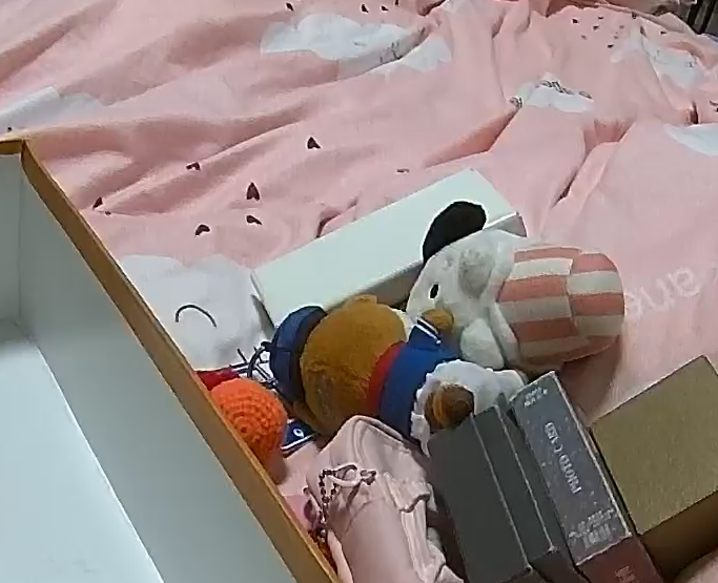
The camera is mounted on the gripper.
Prompt: Tell me the distance from the camera to the point at (354,520).
A) 11.0 inches
B) 16.7 inches
Response: A) 11.0 inches

Prompt: Does the camera see the point at (142,40) from a shorter distance than the point at (460,415)?
A) No
B) Yes
Response: A) No

Prompt: Estimate how far from the lens the point at (115,63) is.
A) 26.7 inches
B) 18.2 inches
Response: A) 26.7 inches

Prompt: Is the camera closer to the point at (286,556) than to the point at (228,336)?
A) Yes
B) No
Response: A) Yes

